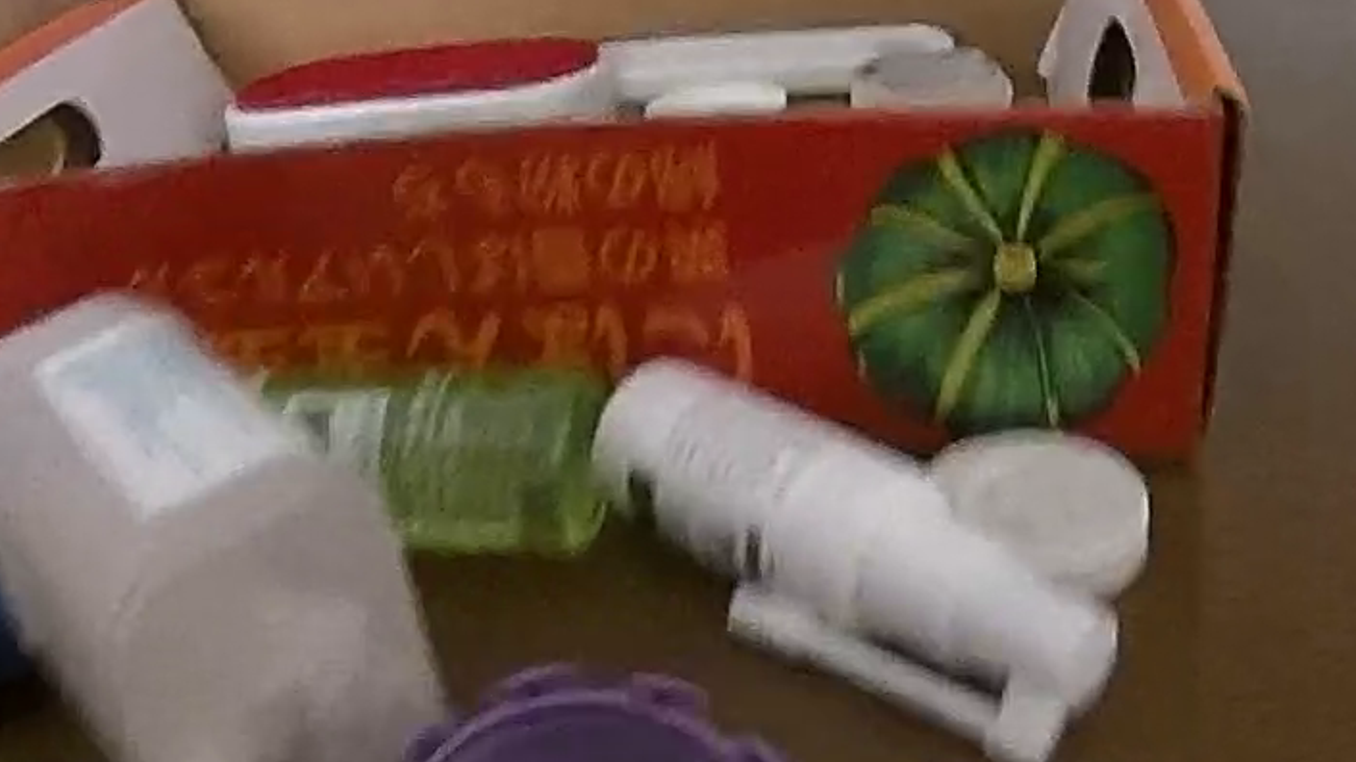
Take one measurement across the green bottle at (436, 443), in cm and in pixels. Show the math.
True size ~ 3.2 cm
Opposite edges: (435, 372), (438, 555)
Size in the image = sqrt((438 - 435)**2 + (555 - 372)**2) = 183 px
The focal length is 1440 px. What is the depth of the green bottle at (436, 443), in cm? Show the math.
Distance = focal length * true size / size in the image = 1440 * 3.2 / 183 = 25.2 cm
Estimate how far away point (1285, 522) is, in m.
0.24
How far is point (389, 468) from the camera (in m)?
0.24
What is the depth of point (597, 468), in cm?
24.4
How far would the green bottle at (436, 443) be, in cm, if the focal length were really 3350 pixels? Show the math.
Distance = focal length * true size / size in the image = 3350 * 3.2 / 183 = 58.6 cm
